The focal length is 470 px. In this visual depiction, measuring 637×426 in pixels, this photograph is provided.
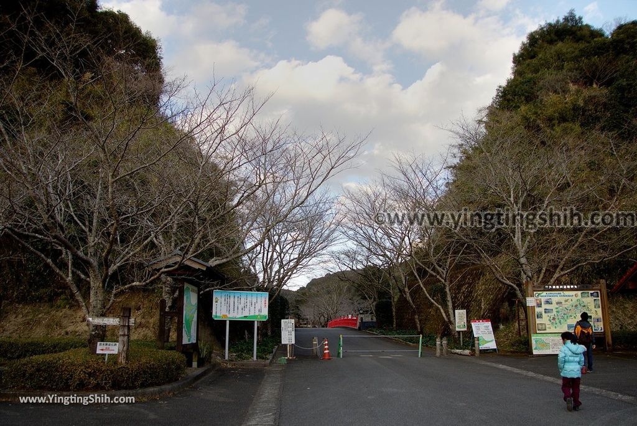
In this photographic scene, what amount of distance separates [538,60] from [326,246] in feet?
73.6

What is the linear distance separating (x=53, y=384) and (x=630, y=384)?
1085cm

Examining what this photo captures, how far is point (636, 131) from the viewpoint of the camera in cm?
2153

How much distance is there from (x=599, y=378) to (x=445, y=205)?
10.1 meters

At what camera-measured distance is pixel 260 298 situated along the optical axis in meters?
15.9

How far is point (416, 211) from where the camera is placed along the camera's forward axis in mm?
19984

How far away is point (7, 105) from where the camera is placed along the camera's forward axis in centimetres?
1455

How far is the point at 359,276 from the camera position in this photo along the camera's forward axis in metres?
44.2

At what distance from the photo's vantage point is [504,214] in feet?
58.3

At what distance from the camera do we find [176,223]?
11.4m

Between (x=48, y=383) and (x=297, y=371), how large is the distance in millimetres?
6746

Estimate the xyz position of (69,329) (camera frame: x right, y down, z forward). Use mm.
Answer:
(-8920, 4176, 16781)

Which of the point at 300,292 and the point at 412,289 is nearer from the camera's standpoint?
the point at 412,289

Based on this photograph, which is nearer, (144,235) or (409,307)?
(144,235)

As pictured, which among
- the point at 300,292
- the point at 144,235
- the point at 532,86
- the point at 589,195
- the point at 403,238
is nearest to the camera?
the point at 144,235

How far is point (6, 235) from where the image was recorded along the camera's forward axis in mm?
17031

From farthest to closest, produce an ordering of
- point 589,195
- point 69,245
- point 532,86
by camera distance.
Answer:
point 532,86 > point 589,195 > point 69,245

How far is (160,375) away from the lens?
898 cm

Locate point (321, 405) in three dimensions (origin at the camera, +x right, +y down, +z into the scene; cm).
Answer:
(6, 328, 798)

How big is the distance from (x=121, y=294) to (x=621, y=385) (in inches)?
635

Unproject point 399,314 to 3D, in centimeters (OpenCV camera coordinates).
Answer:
(625, 784, 3638)

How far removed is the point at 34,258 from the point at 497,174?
57.2 feet

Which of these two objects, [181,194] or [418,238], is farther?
[418,238]
